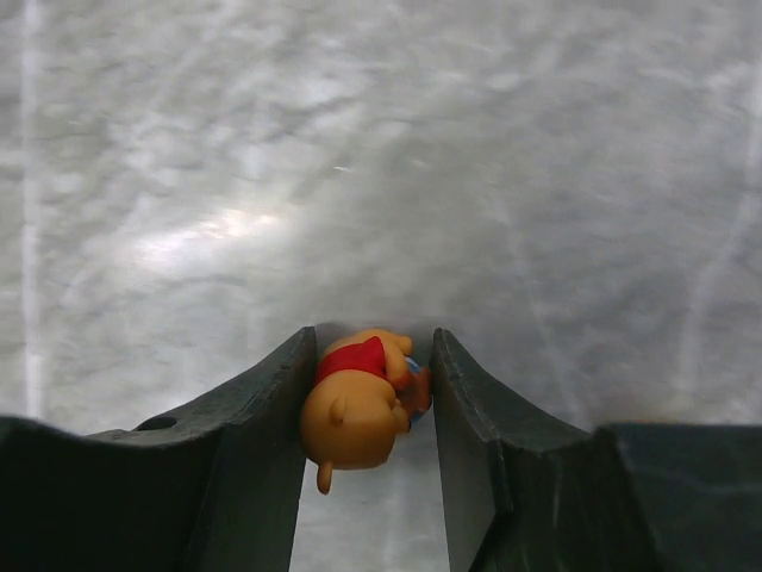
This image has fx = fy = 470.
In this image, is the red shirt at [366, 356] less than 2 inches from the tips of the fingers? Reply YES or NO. YES
